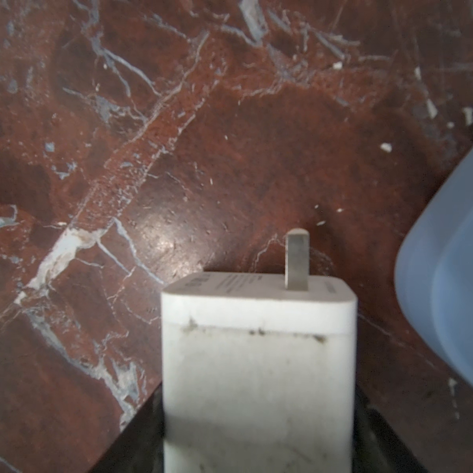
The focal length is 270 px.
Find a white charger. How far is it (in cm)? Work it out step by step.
Location: (259, 334)
Opposite edges: (162, 351), (355, 351)
Span in the image = 355 − 162 = 193 px
Physical span ≈ 5.1 cm
Depth = focal length × physical span / span in the image = 270 × 5.1 / 193 = 7.1 cm
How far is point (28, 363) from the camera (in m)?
0.121
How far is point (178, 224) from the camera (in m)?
0.105
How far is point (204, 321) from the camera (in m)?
0.070
